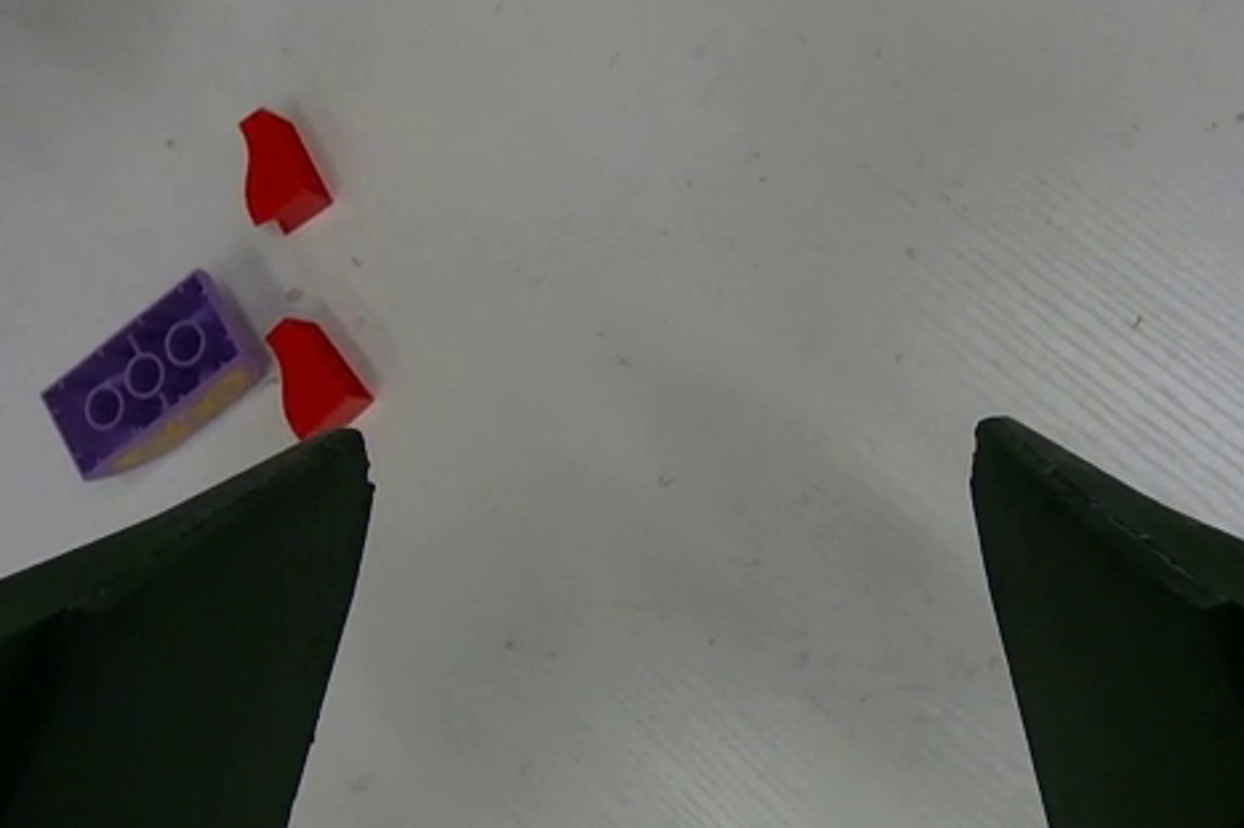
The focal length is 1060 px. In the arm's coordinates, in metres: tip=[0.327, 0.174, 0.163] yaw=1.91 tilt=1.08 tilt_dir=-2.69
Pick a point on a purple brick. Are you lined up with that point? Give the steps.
Purple brick: at (182, 358)
Where the gripper would land if lowered vertically: (793, 480)
Error right in the image ≈ -0.175 m
Error up in the image ≈ 0.037 m
Image right, in the arm's axes = (cos(yaw), sin(yaw)) = (cos(1.91), sin(1.91)) = (-0.333, 0.943)
Image up, in the arm's axes = (-sin(yaw), cos(yaw)) = (-0.943, -0.333)
Move = error right * image right + error up * image up = -0.175 * (-0.333, 0.943) + 0.037 * (-0.943, -0.333) = (0.023, -0.177) m
New position = tip + move = (0.327, 0.174) + (0.023, -0.177) = (0.350, -0.003) m
Length of the move = sqrt(0.023^2 + (-0.177)^2) = 0.178 m
Lined up (within 0.02 m)? 0.178 >= 0.02, so no
